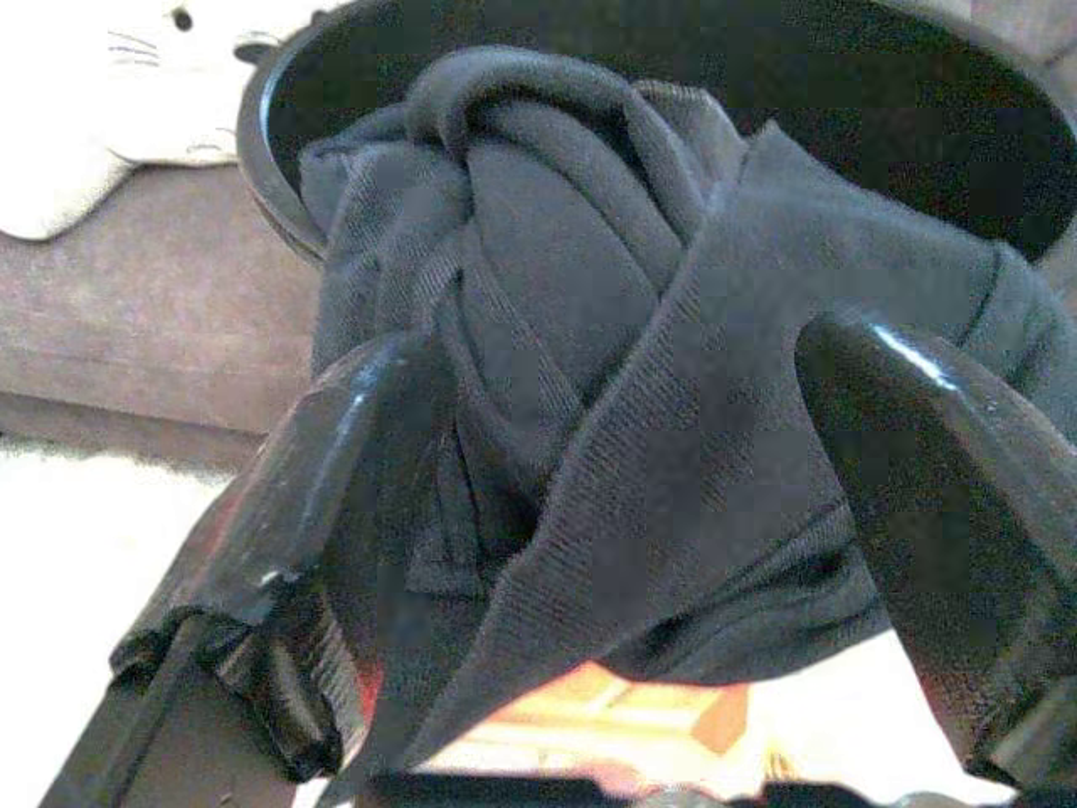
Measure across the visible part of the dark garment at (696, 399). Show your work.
Actual size ≈ 14.4 cm
Edges: (680, 89), (712, 682)
Size in the image = √((712 - 680)² + (682 - 89)²) = 594 px
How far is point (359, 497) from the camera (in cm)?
6.7
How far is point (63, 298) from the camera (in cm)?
70.1
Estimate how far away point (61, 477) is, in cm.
86.0
